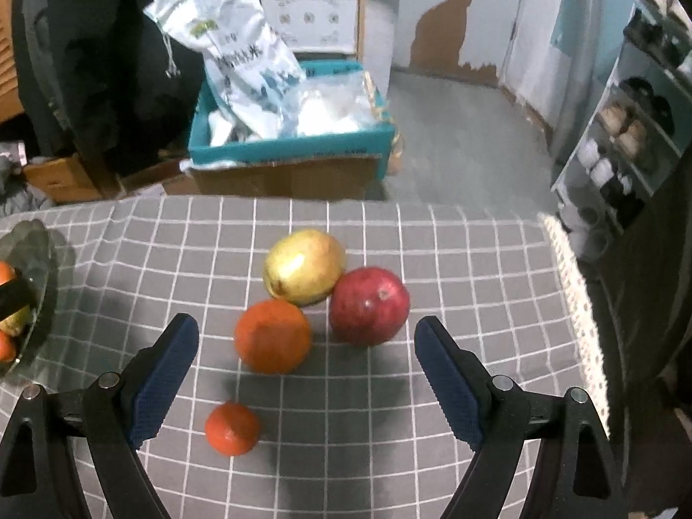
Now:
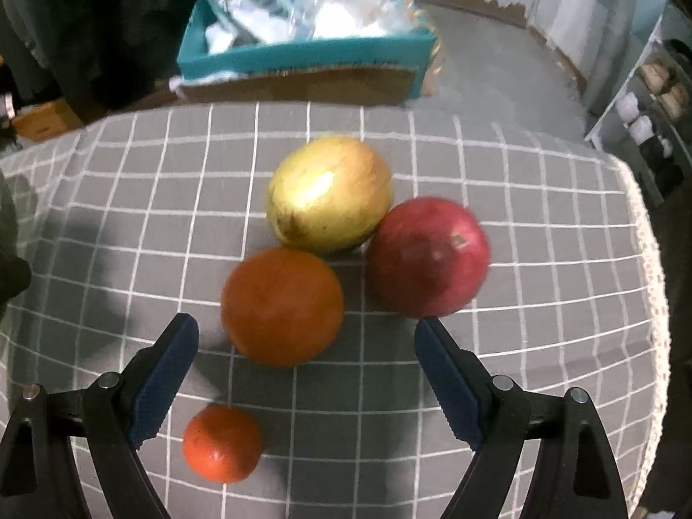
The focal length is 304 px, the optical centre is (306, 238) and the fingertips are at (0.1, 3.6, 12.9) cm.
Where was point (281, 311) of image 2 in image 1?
[272, 339]
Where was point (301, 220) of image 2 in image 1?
[285, 283]
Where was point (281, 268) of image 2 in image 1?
[272, 312]
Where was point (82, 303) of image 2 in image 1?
[125, 337]
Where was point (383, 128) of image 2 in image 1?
[343, 217]
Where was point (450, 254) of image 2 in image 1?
[376, 303]
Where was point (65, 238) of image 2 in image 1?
[110, 287]
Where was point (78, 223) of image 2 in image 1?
[120, 278]
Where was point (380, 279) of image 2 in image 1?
[335, 321]
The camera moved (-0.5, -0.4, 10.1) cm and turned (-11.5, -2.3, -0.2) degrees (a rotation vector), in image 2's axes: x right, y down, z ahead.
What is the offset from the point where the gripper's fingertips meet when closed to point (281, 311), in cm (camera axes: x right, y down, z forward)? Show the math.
Same point in image 1: (272, 339)
Lens distortion: too large to triangulate
Depth by eye ~ 13.6 cm
Right of the camera = (x - centre x) * depth / focal length = (281 - 306) * 13.6 / 304 = -1.1 cm
Down from the camera = (y - centre y) * depth / focal length = (311 - 238) * 13.6 / 304 = 3.3 cm
From the fingertips = (right, down, depth) - fingertips = (-1.1, 3.3, 13.6) - (0.1, 3.6, 12.9) = (-1.2, -0.3, 0.7) cm
Is that point where the fingertips would close? maybe
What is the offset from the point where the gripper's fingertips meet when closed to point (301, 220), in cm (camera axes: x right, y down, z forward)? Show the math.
Same point in image 1: (285, 283)
Lens distortion: small
With the camera's turn undone = (285, 283) rotated by (11.5, 2.3, 0.2) degrees = (297, 222)
Disparity in x = 297 - 301 = -4 px, too small to triangulate
Depth by eye ~ 14.9 cm
Right of the camera = (x - centre x) * depth / focal length = (301 - 306) * 14.9 / 304 = -0.2 cm
Down from the camera = (y - centre y) * depth / focal length = (220 - 238) * 14.9 / 304 = -0.9 cm
From the fingertips = (right, down, depth) - fingertips = (-0.2, -0.9, 14.9) - (0.1, 3.6, 12.9) = (-0.3, -4.5, 2.0) cm
Is that point where the fingertips would close? no
